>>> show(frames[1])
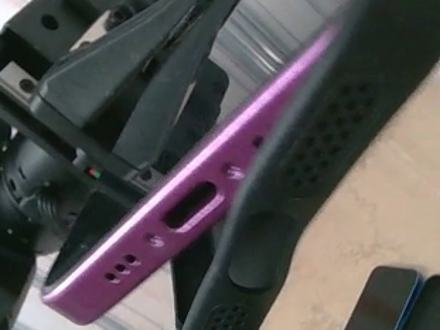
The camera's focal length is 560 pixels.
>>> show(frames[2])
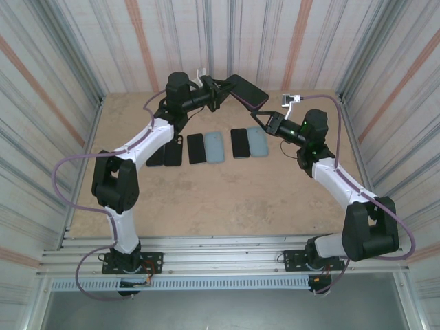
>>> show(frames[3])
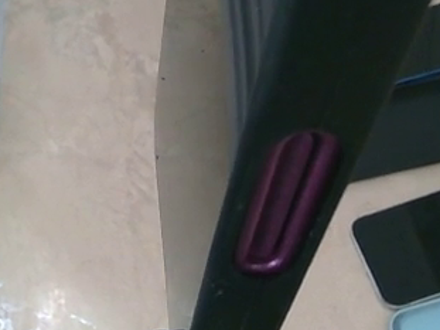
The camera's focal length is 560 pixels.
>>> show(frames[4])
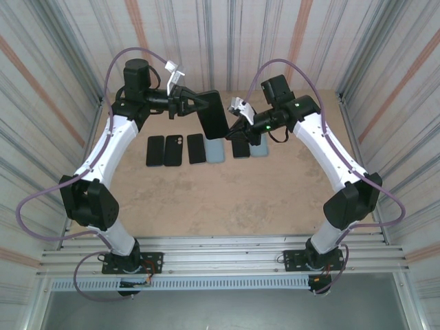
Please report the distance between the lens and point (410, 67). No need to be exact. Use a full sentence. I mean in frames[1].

The camera sees point (410, 67) at a depth of 6 centimeters.

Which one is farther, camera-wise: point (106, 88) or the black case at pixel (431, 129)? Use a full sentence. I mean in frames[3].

Of point (106, 88) and the black case at pixel (431, 129), the more remote from the camera is point (106, 88).

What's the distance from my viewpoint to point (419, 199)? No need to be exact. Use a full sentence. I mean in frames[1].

The distance between the lens and point (419, 199) is 61 centimeters.

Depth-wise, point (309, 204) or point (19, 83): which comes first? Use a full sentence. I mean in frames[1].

Of point (309, 204) and point (19, 83), nearest the camera position is point (309, 204).

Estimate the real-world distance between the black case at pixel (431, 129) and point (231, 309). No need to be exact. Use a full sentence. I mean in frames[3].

Measured in 3D, the distance from the black case at pixel (431, 129) to point (231, 309) is 41 centimeters.

